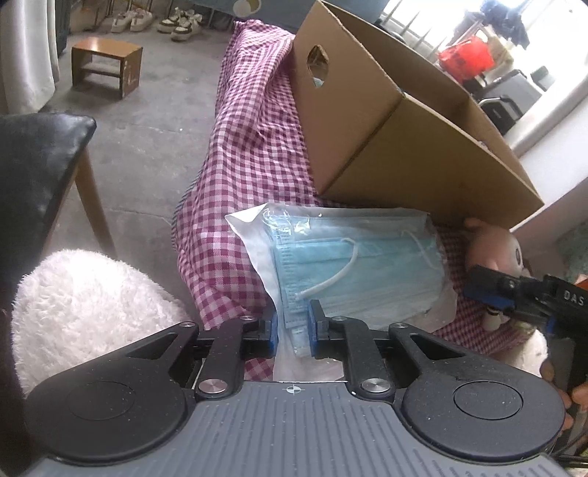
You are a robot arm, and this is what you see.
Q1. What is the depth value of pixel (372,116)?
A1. roughly 6.4 inches

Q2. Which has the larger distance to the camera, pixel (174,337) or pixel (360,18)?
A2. pixel (360,18)

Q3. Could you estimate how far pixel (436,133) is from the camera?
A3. roughly 6.5 inches

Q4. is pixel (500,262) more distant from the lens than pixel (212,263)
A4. yes

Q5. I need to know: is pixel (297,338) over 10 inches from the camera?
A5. no

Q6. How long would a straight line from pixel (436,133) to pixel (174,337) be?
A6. roughly 7.8 inches

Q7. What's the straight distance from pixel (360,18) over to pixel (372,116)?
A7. roughly 10.7 inches

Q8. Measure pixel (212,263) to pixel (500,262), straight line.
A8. roughly 10.9 inches

